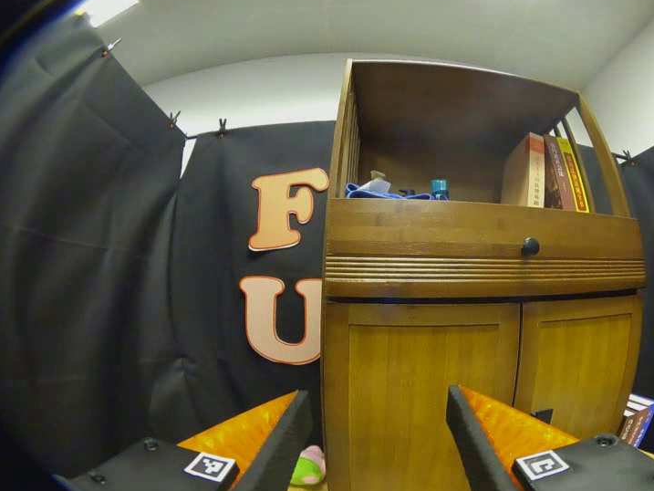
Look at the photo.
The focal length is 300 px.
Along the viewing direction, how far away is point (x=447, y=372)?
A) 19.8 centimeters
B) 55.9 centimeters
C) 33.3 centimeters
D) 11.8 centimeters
C) 33.3 centimeters
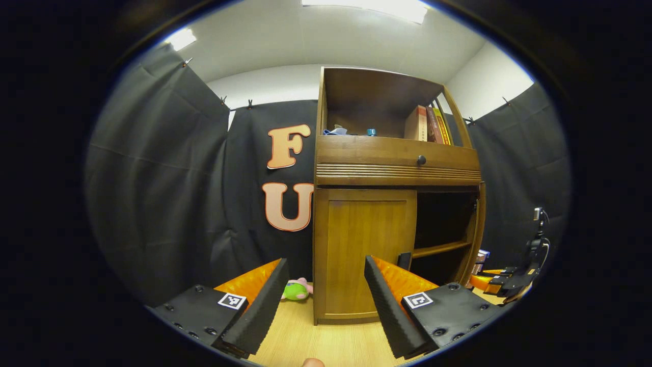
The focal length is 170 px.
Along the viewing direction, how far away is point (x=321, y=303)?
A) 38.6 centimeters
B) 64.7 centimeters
A) 38.6 centimeters
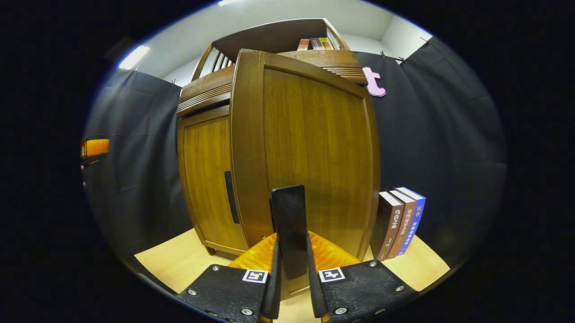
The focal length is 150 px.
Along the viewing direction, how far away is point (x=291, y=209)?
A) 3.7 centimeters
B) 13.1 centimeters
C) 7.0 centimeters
B) 13.1 centimeters
